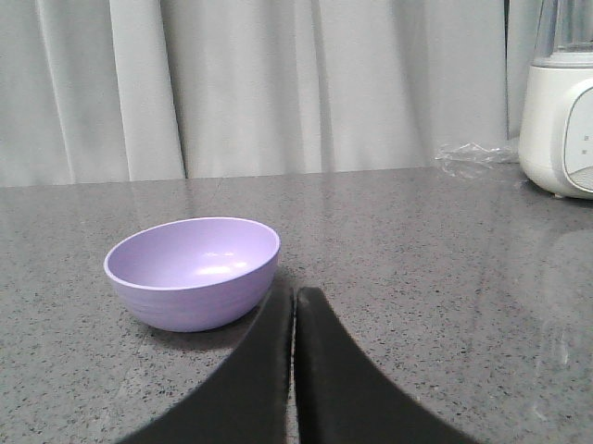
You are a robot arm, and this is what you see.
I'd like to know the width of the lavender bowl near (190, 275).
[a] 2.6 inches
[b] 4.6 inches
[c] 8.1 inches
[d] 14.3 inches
b
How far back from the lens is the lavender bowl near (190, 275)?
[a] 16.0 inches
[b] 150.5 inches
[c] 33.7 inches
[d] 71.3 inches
a
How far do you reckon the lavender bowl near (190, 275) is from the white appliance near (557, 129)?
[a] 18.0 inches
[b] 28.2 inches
a
